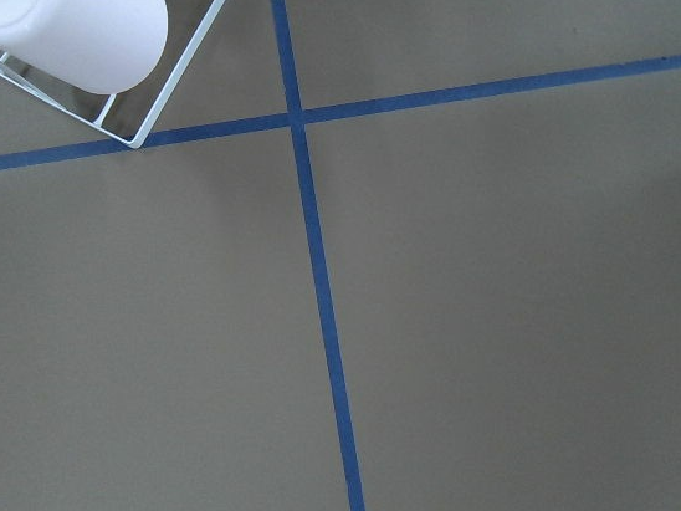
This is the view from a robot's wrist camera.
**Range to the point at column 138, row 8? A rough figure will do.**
28 centimeters

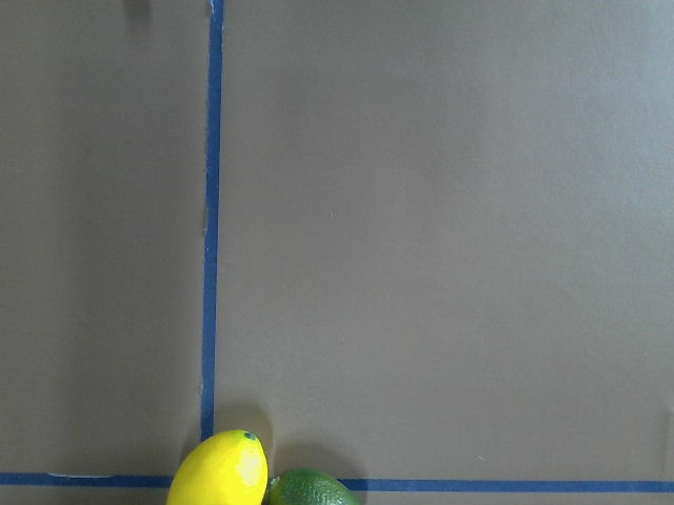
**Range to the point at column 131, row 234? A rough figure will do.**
36 centimeters

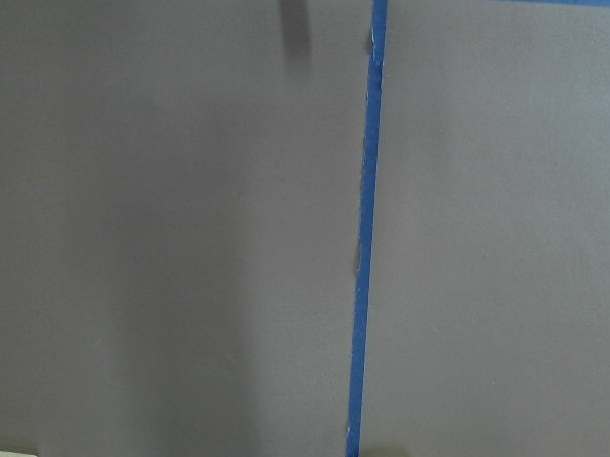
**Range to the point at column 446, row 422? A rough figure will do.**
36 centimeters

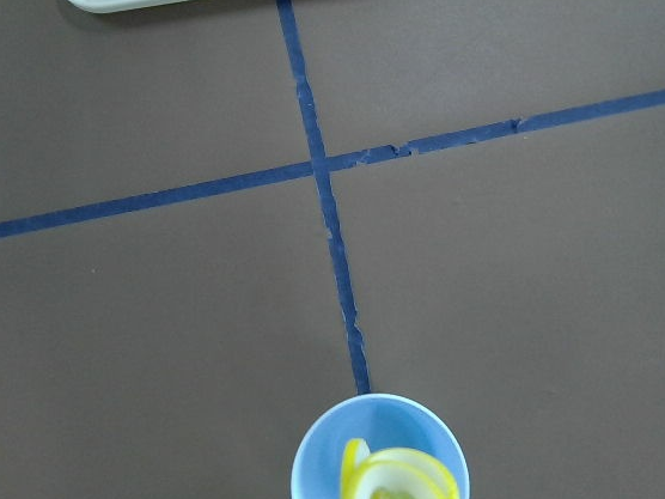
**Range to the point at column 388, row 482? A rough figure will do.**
15 centimeters

